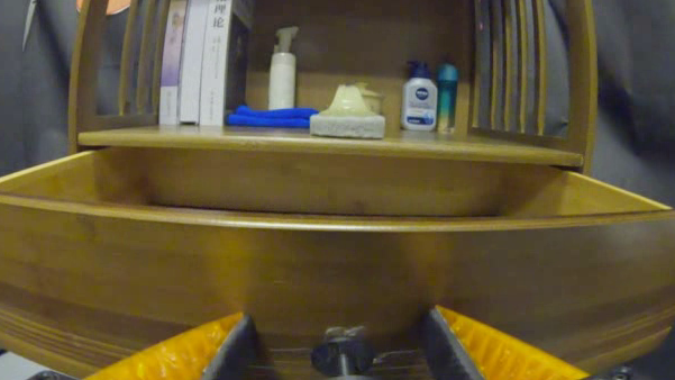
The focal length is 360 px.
**Distance of the folded blue cloth near (272, 114) from the lens? No need to be exact.**
I'd estimate 500 mm.

**Based on this photo, what's the distance between the surface at (486, 81) and the white pump bottle near (283, 70)? No need to be exact.**
I get 354 mm.

**Can you tell how far the white pump bottle near (283, 70) is from the camera? No need to be exact.**
Maybe 575 mm.

**Camera-to-pale sponge-like block near (349, 124) range? No need to be exact.**
Roughly 331 mm from the viewpoint.

**Depth estimate for the surface at (413, 29), please. No need to be exact.**
Estimated at 605 mm.

**If I'm looking through this camera, how far away is the surface at (282, 119)? No need to be exact.**
I'd estimate 498 mm.

**In terms of depth, which comes first from the camera: the surface at (367, 232) or the surface at (486, 81)?**
the surface at (367, 232)

**So how far is the folded blue cloth near (272, 114) from the pale sponge-like block near (349, 124)? No need to be exact.**
206 mm or so.

